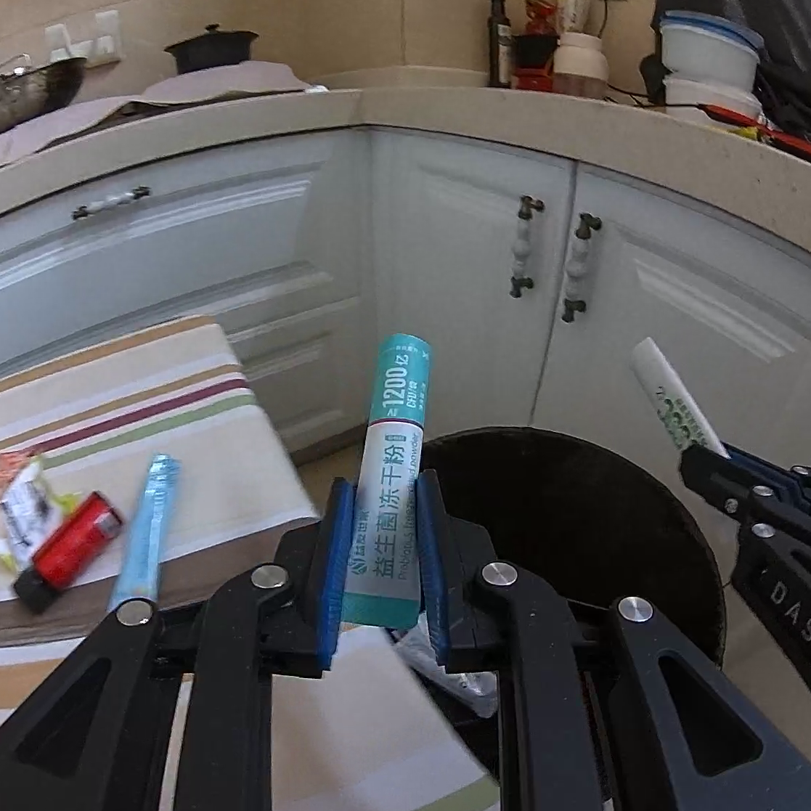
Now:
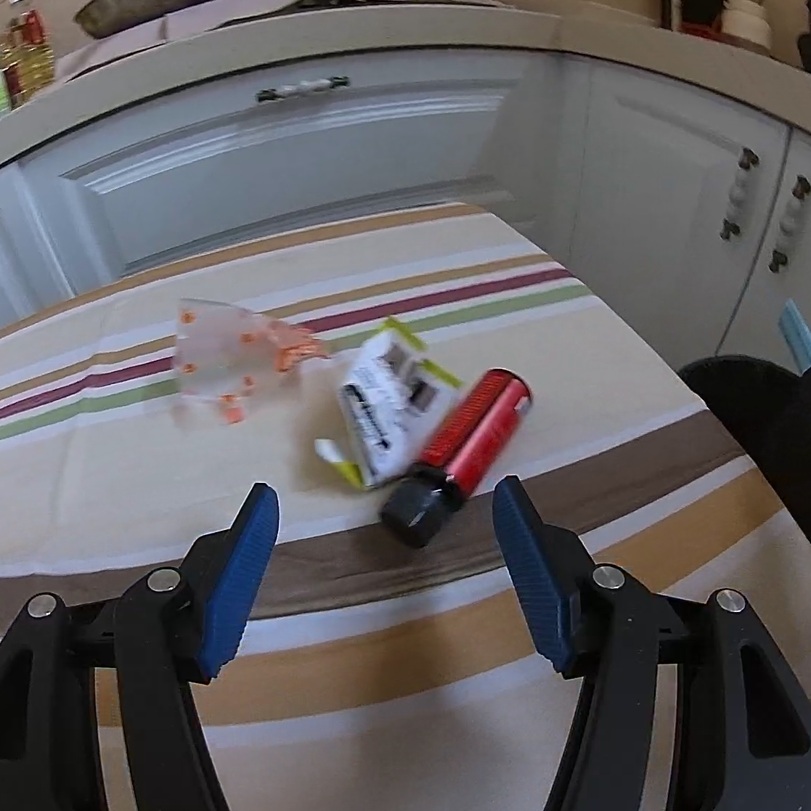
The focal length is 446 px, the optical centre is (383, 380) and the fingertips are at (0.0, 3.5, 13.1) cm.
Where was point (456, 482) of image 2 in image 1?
[43, 575]
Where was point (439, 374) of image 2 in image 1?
[52, 496]
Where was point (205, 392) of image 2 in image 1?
out of view
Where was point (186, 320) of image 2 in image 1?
out of view
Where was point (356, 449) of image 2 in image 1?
[10, 546]
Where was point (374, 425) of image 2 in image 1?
[16, 530]
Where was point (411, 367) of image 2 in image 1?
[39, 490]
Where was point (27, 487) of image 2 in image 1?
out of view
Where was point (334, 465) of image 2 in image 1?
[2, 557]
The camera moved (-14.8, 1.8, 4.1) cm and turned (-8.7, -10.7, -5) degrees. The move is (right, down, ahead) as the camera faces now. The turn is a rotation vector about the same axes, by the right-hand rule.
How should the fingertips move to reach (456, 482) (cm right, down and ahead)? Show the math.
Same point in image 1: (43, 575)
Lens distortion: too large to triangulate
Depth ≈ 13.5 cm
Right of the camera = (x - centre x) · depth / focal length = (456 - 383) · 13.5 / 446 = 2.2 cm
Down from the camera = (y - centre y) · depth / focal length = (482 - 380) · 13.5 / 446 = 3.1 cm
From the fingertips = (right, down, depth) - fingertips = (2.2, 3.1, 13.5) - (0.0, 3.5, 13.1) = (2.2, -0.4, 0.4) cm
Between the fingers? maybe
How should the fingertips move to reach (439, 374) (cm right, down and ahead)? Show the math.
Same point in image 1: (52, 496)
Lens distortion: too large to triangulate
Depth ≈ 15.9 cm
Right of the camera = (x - centre x) · depth / focal length = (439 - 383) · 15.9 / 446 = 2.0 cm
Down from the camera = (y - centre y) · depth / focal length = (374 - 380) · 15.9 / 446 = -0.2 cm
From the fingertips = (right, down, depth) - fingertips = (2.0, -0.2, 15.9) - (0.0, 3.5, 13.1) = (2.0, -3.7, 2.8) cm
Between the fingers? no
